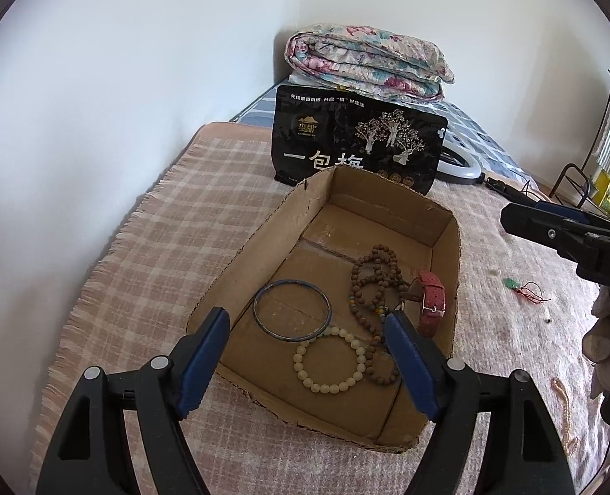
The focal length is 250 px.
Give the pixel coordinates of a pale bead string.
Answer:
(567, 414)

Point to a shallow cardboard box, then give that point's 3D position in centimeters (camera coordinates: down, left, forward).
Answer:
(263, 238), at (-0.8, 3.6, 21.9)

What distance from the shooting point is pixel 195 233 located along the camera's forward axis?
0.29 meters

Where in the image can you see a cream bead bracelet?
[331, 363]

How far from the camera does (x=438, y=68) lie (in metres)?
0.75

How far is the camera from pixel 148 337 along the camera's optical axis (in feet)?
0.64

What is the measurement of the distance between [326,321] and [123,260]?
0.24 meters

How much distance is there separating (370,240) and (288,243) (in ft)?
0.33

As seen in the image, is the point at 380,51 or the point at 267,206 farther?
the point at 380,51

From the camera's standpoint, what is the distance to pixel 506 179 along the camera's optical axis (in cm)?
50.1

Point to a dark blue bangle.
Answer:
(292, 310)

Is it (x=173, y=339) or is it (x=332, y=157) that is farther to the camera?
(x=332, y=157)

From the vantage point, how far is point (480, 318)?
0.23 m

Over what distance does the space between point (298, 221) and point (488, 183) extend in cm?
47.0

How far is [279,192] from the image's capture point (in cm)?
35.4

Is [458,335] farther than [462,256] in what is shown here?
No

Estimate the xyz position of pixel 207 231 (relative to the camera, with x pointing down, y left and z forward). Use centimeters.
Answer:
(-2.0, 11.9, 29.2)

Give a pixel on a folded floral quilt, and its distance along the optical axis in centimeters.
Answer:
(366, 67), 85.6 centimeters

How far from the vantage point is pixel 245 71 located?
24.43 inches

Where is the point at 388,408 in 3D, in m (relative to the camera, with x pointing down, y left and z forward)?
(0.132, -0.069, 0.170)

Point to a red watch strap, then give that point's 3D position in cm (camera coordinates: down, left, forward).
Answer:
(432, 301), at (4.2, -9.9, 17.6)

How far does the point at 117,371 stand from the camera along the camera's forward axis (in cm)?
16.8

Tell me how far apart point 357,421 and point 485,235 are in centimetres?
34.2
